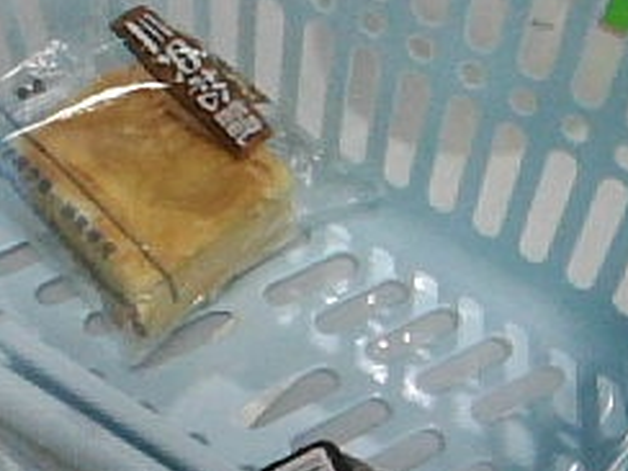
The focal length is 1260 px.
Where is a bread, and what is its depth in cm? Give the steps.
Pixel: (166, 214)
Edges: (90, 91), (229, 280)
Size in the image = √((229 − 90)² + (280 − 91)²) = 235 px
Physical size ≈ 7.9 cm
Depth = focal length × physical size ÷ size in the image = 1260 × 7.9 ÷ 235 = 42.4 cm
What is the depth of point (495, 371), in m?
0.452
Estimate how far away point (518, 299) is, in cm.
46.3
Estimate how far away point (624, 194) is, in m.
0.404
